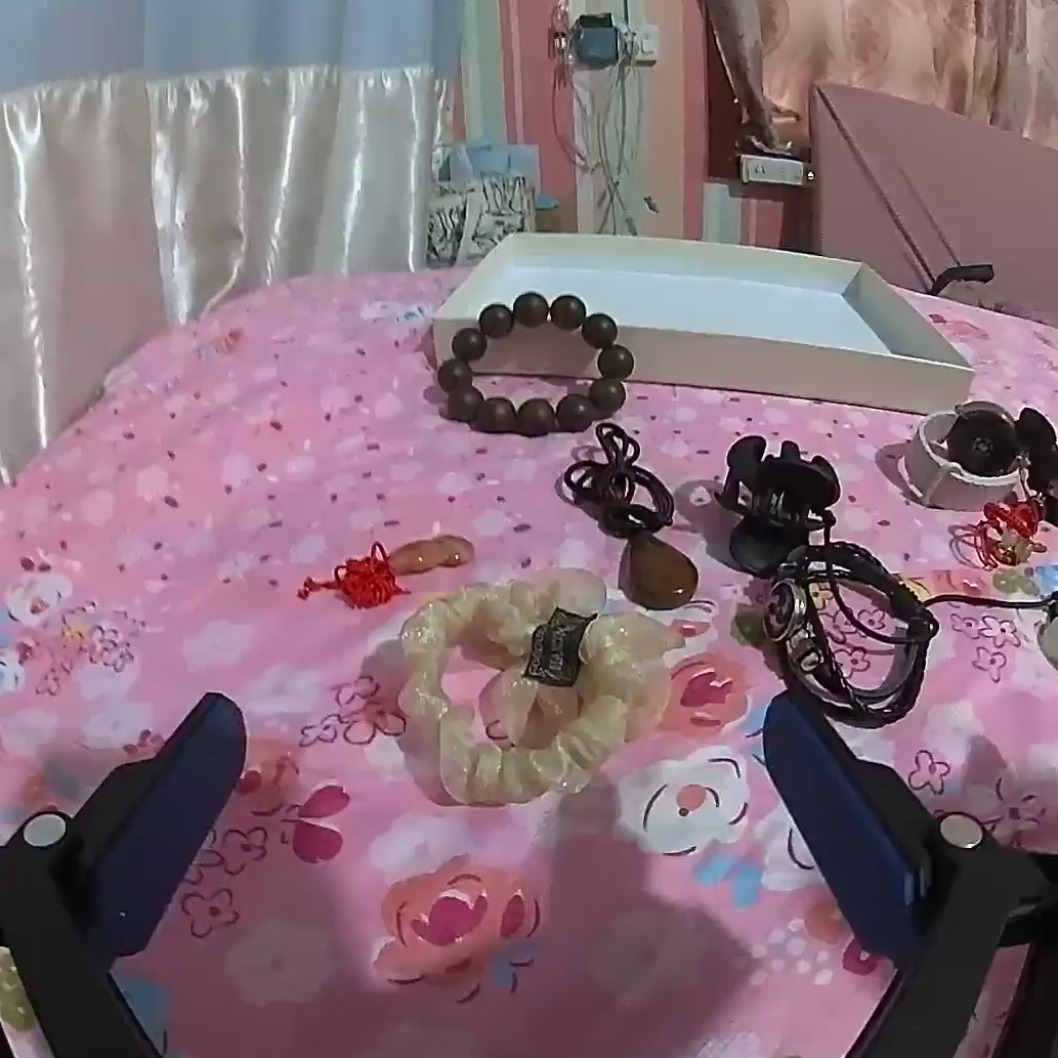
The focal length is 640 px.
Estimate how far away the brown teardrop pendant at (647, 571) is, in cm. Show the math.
True size ≈ 2.9 cm
Endpoints: (622, 559), (694, 594)
Size in the image = √((694 − 622)² + (594 − 559)²) = 80 px
Distance = focal length × true size / size in the image = 640 × 2.9 / 80 = 23.2 cm
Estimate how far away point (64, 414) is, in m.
0.386
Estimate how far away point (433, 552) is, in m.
0.238
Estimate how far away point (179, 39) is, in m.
0.375
